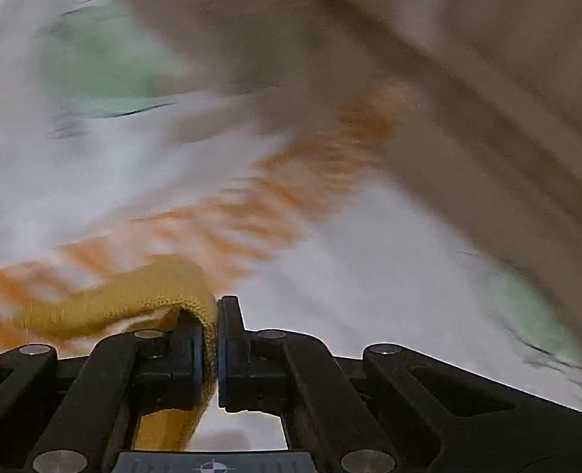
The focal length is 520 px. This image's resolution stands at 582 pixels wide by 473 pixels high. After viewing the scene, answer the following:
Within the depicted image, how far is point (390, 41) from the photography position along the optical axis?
3.283 feet

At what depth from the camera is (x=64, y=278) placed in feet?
0.96

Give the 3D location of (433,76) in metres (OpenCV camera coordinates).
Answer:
(0.297, -0.316, 0.998)

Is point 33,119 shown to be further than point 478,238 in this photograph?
No

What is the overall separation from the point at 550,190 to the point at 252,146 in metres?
0.71

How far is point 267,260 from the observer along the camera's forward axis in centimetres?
43.9

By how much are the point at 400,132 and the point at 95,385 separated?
85.9cm

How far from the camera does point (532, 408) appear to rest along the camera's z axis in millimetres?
75

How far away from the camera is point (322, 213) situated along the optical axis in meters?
0.55

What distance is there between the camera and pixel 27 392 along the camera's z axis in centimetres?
7.5

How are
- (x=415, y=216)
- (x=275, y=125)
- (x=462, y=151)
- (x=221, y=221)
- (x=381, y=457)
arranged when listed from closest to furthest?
1. (x=381, y=457)
2. (x=221, y=221)
3. (x=275, y=125)
4. (x=415, y=216)
5. (x=462, y=151)

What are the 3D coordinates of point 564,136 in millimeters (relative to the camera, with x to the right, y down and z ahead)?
(542, -179, 912)

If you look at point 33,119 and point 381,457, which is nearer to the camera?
point 381,457

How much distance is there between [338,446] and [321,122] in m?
0.71

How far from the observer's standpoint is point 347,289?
47.8cm

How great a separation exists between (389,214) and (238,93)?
0.800ft

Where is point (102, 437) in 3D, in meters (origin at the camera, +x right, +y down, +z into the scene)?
(-0.025, 0.028, 0.065)

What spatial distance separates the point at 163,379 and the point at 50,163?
1.038 feet

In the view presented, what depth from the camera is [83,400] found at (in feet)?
0.24

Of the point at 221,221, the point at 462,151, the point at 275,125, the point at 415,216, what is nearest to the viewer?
the point at 221,221

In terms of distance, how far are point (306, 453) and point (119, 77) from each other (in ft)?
1.47

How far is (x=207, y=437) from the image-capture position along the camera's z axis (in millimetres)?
270
